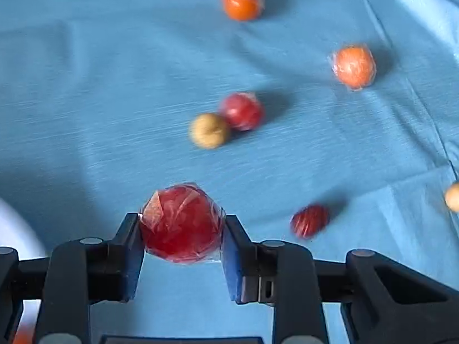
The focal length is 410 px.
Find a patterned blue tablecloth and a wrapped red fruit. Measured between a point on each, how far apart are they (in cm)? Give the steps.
Patterned blue tablecloth: at (29, 64), depth ≈ 33.4 cm
Wrapped red fruit: at (181, 223), depth ≈ 13.7 cm
Offset in the image plane ≈ 15.7 cm
Depth offset = 33.4 − 13.7 = 19.7 cm
Straight-line distance = √(offset in the image plane² + depth offset²) = √(15.7² + 19.7²) = 25.2 cm
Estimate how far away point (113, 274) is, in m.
0.099
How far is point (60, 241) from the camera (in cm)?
26.6
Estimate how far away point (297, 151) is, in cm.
31.9
